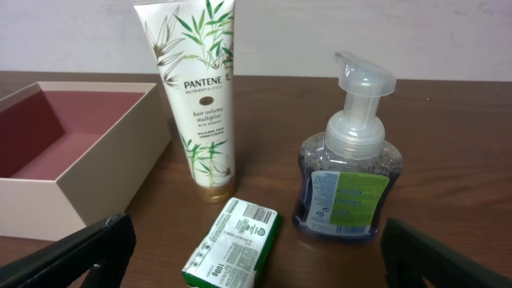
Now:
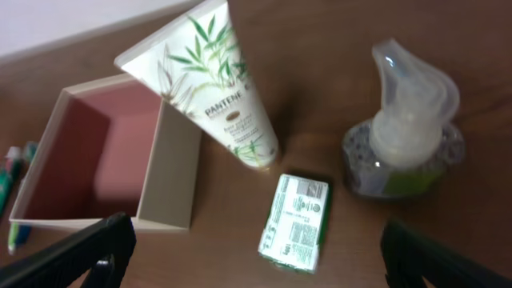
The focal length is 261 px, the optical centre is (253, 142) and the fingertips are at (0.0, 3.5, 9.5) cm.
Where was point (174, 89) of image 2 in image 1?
[167, 46]
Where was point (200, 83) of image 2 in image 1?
[191, 53]
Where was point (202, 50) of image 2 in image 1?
[204, 24]
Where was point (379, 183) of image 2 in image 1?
[329, 190]
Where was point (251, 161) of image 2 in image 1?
[204, 174]
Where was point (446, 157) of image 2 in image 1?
[388, 166]
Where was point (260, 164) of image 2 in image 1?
[212, 183]
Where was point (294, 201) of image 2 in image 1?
[238, 222]
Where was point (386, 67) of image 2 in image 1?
[343, 66]
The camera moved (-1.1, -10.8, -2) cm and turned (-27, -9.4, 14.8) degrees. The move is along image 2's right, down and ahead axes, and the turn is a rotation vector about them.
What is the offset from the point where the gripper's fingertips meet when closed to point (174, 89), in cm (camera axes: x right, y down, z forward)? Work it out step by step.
Same point in image 1: (167, 46)
Lens distortion: small
Without the rotation = (167, 46) rotated by (27, 9.4, -14.8) degrees = (147, -93)
Shift in y = -93 − 89 = -182 px
Pixels from centre = -93 − 142 = -235 px
Depth = (focal length × move down − pixels from centre × move ahead) / shift = (261 × (-10.8) − (-235) × (-2)) / (-182) = (-2818.8 − 470) / (-182) = -3288.8 / (-182) = 18.1 cm
Right of the camera = (x − centre x) × depth / focal length = (174 − 253) × 18.1 / 261 = -5.5 cm
Down from the camera = (y − centre y) × depth / focal length = (89 − 142) × 18.1 / 261 = -3.7 cm
Offset = (right, down, depth) − fingertips = (-5.5, -3.7, 18.1) − (0.0, 3.5, 9.5) = (-5.5, -7.2, 8.6) cm
Is that point where the fingertips would close? no
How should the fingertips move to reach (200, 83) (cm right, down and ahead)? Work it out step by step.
Same point in image 1: (191, 53)
Lens distortion: small
Without the rotation = (191, 53) rotated by (27, 9.4, -14.8) degrees = (178, -95)
Shift in y = -95 − 83 = -178 px
Pixels from centre = -95 − 142 = -237 px
Depth = (focal length × move down − pixels from centre × move ahead) / shift = (261 × (-10.8) − (-237) × (-2)) / (-178) = (-2818.8 − 474) / (-178) = -3292.8 / (-178) = 18.5 cm
Right of the camera = (x − centre x) × depth / focal length = (200 − 253) × 18.5 / 261 = -3.8 cm
Down from the camera = (y − centre y) × depth / focal length = (83 − 142) × 18.5 / 261 = -4.2 cm
Offset = (right, down, depth) − fingertips = (-3.8, -4.2, 18.5) − (0.0, 3.5, 9.5) = (-3.8, -7.7, 9.0) cm
Is that point where the fingertips would close? no
